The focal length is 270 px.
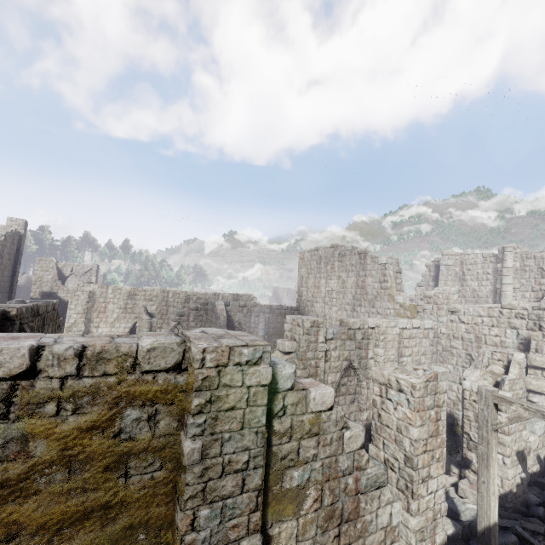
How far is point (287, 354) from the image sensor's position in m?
11.2

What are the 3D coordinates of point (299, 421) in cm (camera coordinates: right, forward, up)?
(52, 528, -288)

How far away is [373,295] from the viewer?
20844mm

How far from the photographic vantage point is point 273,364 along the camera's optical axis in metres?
5.18

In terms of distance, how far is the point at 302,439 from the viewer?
5301 millimetres

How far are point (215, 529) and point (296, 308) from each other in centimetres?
2432

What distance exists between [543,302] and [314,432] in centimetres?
1345

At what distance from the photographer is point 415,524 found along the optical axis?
6.28 m

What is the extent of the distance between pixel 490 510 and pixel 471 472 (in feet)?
13.1

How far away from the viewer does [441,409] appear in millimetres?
6988

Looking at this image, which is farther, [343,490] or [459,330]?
[459,330]

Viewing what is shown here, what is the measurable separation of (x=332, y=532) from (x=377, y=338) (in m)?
8.91

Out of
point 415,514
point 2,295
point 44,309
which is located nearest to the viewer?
point 415,514

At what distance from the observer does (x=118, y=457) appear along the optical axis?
380cm

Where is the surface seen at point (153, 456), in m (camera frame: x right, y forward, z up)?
(-1.74, 4.00, -2.71)

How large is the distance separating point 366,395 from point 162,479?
11.2 metres

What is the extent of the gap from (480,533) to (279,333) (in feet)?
69.8

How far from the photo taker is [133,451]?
153 inches

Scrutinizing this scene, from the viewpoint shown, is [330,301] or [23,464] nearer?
[23,464]

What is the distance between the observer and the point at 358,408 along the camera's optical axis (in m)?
13.0

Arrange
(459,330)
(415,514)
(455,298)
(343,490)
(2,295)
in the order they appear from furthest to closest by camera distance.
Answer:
1. (2,295)
2. (455,298)
3. (459,330)
4. (415,514)
5. (343,490)

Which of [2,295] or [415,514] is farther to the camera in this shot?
[2,295]

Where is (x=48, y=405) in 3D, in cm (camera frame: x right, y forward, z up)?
(-285, 348, -170)
